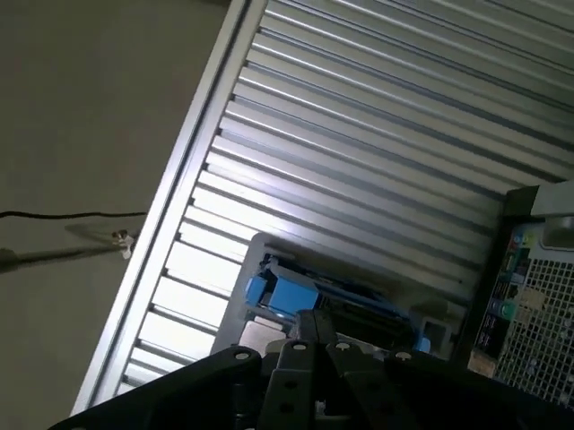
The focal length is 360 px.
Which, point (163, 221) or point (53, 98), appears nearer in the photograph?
point (163, 221)

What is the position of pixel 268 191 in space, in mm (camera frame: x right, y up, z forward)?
(-20, 30, 375)

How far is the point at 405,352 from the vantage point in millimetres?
113

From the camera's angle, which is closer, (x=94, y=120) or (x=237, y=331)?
(x=237, y=331)

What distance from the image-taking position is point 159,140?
1.160 metres

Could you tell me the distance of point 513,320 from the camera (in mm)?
314

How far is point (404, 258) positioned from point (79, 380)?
1205 mm

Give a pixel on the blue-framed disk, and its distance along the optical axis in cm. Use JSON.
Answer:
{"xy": [310, 295], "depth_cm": 21.5}

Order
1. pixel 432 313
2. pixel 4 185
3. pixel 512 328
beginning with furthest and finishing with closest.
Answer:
pixel 4 185 → pixel 432 313 → pixel 512 328

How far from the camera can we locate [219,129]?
14.94 inches

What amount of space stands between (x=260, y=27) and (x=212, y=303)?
301 millimetres

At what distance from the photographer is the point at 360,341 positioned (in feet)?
0.715

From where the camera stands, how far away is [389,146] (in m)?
0.377

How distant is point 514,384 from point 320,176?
251mm

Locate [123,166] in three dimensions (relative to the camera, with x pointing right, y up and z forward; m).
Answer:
(-0.539, 0.174, 1.156)

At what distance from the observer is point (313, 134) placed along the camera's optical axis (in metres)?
0.377

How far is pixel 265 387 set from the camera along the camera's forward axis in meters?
0.107

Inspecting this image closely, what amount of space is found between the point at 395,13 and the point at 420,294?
305 mm
